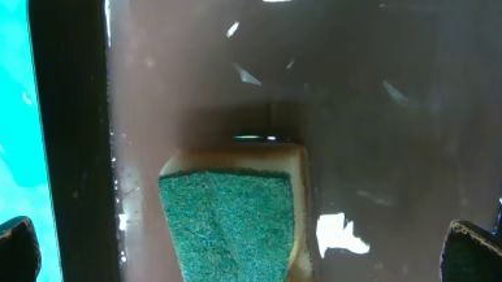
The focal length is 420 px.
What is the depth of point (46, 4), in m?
0.150
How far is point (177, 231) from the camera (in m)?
0.169
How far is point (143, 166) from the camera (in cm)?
20.1
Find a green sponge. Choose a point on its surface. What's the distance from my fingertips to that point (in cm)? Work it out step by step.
Where the fingertips would meet: pixel (237, 241), depth ≈ 9.5 cm
Green sponge: pixel (229, 209), depth ≈ 16.1 cm
Ahead = object depth - fingertip depth = 16.1 - 9.5 = 6.6 cm
Right of the fingertips ≈ -0.3 cm
Down from the fingertips ≈ 1.2 cm
Total distance = sqrt(ahead^2 + right^2 + down^2) = sqrt(6.6^2 + (-0.3)^2 + 1.2^2) = 6.7 cm
